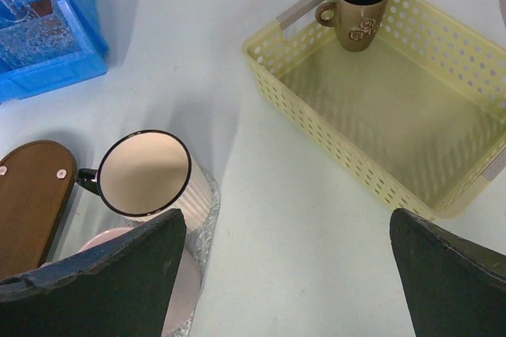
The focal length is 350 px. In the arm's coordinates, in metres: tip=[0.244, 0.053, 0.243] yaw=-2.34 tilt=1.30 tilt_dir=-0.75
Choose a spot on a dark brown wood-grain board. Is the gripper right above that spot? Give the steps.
Dark brown wood-grain board: at (5, 242)
Going straight down, the gripper lands at: (306, 282)
Error right in the image ≈ -0.329 m
Error up in the image ≈ 0.041 m
Image right, in the arm's axes = (cos(yaw), sin(yaw)) = (cos(-2.34), sin(-2.34)) = (-0.696, -0.718)
Image up, in the arm's axes = (-sin(yaw), cos(yaw)) = (0.718, -0.696)
Move = error right · image right + error up · image up = -0.329 · (-0.696, -0.718) + 0.041 · (0.718, -0.696) = (0.258, 0.208) m
Target = tip + move = (0.244, 0.053) + (0.258, 0.208) = (0.502, 0.261) m
Length of the move = √(0.258² + 0.208²) = 0.331 m
Lined up (within 0.02 m)? 0.331 ≥ 0.02, so no
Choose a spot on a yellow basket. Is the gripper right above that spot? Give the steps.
Yellow basket: at (423, 108)
Going straight down, the gripper lands at: (306, 282)
Error right in the image ≈ 0.155 m
Error up in the image ≈ 0.214 m
Image right, in the arm's axes = (cos(yaw), sin(yaw)) = (cos(-2.34), sin(-2.34)) = (-0.696, -0.718)
Image up, in the arm's axes = (-sin(yaw), cos(yaw)) = (0.718, -0.696)
Move = error right · image right + error up · image up = 0.155 · (-0.696, -0.718) + 0.214 · (0.718, -0.696) = (0.046, -0.260) m
Target = tip + move = (0.244, 0.053) + (0.046, -0.260) = (0.290, -0.207) m
Length of the move = √(0.046² + (-0.260)²) = 0.264 m
Lined up (within 0.02 m)? 0.264 ≥ 0.02, so no
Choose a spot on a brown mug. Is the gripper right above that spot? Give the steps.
Brown mug: at (363, 20)
Going straight down, the gripper lands at: (306, 282)
Error right in the image ≈ 0.081 m
Error up in the image ≈ 0.303 m
Image right, in the arm's axes = (cos(yaw), sin(yaw)) = (cos(-2.34), sin(-2.34)) = (-0.696, -0.718)
Image up, in the arm's axes = (-sin(yaw), cos(yaw)) = (0.718, -0.696)
Move = error right · image right + error up · image up = 0.081 · (-0.696, -0.718) + 0.303 · (0.718, -0.696) = (0.161, -0.269) m
Target = tip + move = (0.244, 0.053) + (0.161, -0.269) = (0.405, -0.216) m
Length of the move = √(0.161² + (-0.269)²) = 0.313 m
Lined up (within 0.02 m)? 0.313 ≥ 0.02, so no
